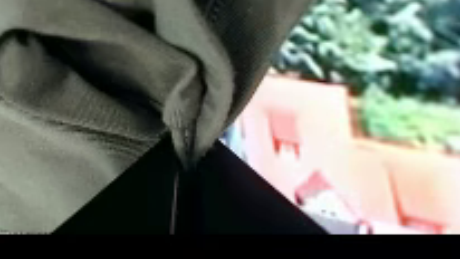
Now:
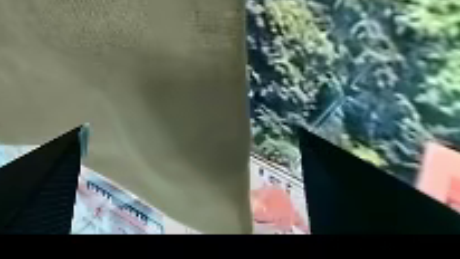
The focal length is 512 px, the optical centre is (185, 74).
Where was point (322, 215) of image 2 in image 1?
on the gripper
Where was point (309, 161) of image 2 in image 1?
on the gripper
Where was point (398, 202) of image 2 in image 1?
on the gripper
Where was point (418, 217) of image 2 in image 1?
on the gripper
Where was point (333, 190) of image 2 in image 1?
on the gripper
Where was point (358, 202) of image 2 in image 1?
on the gripper
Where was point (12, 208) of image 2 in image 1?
on the gripper
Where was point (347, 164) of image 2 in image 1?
on the gripper
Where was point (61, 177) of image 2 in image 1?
on the gripper
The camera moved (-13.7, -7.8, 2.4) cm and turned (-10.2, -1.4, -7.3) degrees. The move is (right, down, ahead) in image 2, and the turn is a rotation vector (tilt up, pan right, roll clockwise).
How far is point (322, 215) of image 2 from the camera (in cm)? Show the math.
Match in image 1: it moves with the camera, so can't triangulate
Depth by eye ≈ 17.1 cm
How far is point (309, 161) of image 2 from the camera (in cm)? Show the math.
Match in image 1: it moves with the camera, so can't triangulate
Depth by eye ≈ 18.1 cm
